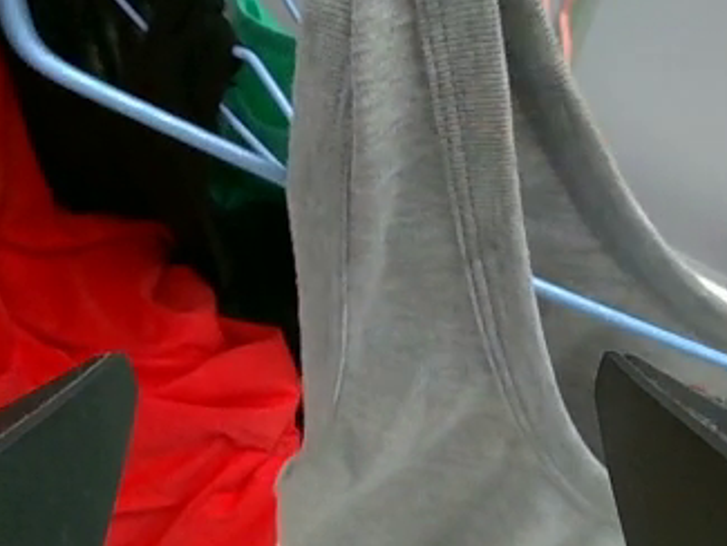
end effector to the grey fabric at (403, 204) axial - 1.7 inches
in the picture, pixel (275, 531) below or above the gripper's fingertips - below
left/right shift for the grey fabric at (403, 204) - right by 0.3 inches
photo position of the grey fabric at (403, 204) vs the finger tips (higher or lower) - higher
